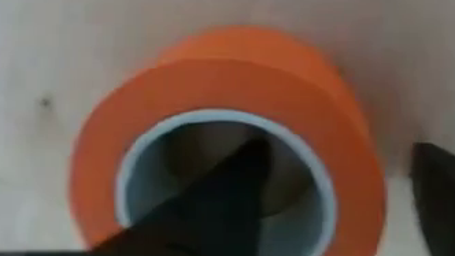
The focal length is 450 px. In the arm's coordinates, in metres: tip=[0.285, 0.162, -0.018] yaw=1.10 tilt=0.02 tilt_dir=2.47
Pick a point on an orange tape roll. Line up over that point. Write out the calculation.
Orange tape roll: at (357, 190)
Going straight down, the gripper lands at: (333, 155)
Gap right in the image: about 0.000 m
Gap up in the image: about 0.010 m (measured in the arm's xy plane; from this camera angle, the point appears below the landing spot)
Image right, in the arm's axes = (cos(yaw), sin(yaw)) = (cos(1.10), sin(1.10)) = (0.454, 0.891)
Image up, in the arm's axes = (-sin(yaw), cos(yaw)) = (-0.891, 0.454)
Move = gap right * image right + gap up * image up = 0.000 * (0.454, 0.891) + 0.010 * (-0.891, 0.454) = (-0.009, 0.005) m
Goal = tip + move = (0.285, 0.162) + (-0.009, 0.005) = (0.276, 0.167) m
Distance to move = sqrt((-0.009)^2 + 0.005^2) = 0.010 m
Lined up before moving (within 0.02 m)? 0.010 < 0.02, so yes
